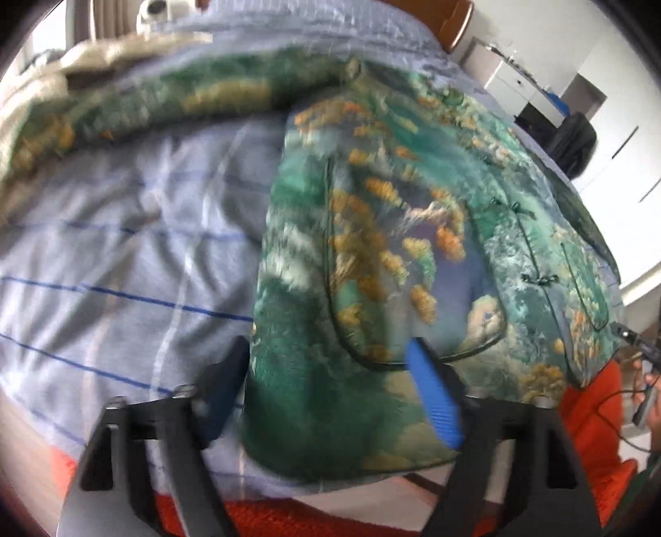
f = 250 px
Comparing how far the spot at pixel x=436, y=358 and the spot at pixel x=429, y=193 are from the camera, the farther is the spot at pixel x=429, y=193.
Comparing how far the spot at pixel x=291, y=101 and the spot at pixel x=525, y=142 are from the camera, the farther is the spot at pixel x=525, y=142.
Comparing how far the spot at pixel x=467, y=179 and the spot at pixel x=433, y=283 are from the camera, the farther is the spot at pixel x=467, y=179.
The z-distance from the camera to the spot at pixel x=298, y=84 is 209 millimetres.
